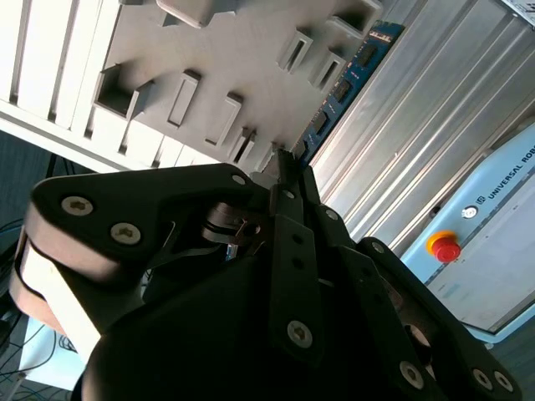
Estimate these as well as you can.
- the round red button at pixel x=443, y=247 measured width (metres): 0.03
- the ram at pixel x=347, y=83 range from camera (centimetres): 14
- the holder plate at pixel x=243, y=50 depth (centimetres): 31
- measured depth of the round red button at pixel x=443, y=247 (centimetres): 37
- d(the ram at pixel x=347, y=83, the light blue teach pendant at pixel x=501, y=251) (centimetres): 39
